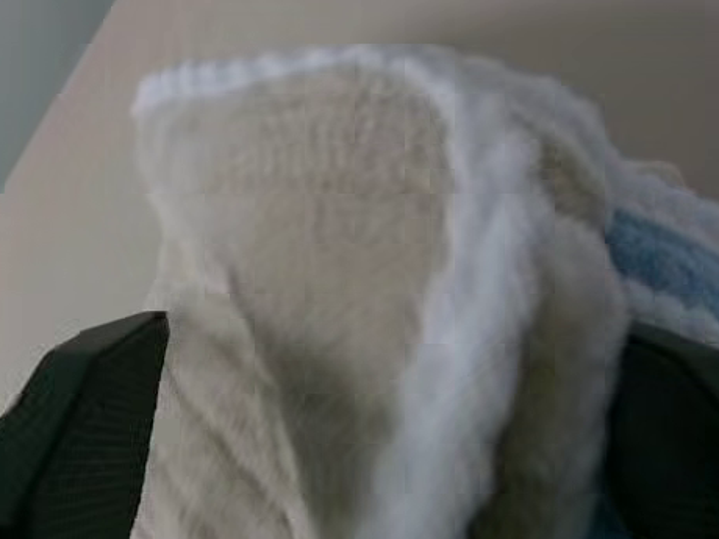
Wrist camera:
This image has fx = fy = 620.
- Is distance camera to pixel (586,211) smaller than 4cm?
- no
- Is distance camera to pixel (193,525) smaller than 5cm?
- no
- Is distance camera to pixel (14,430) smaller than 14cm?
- yes
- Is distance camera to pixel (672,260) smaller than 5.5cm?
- no
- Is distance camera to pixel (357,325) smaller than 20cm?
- yes
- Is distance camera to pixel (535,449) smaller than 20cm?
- yes
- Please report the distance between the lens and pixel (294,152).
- 10.4cm
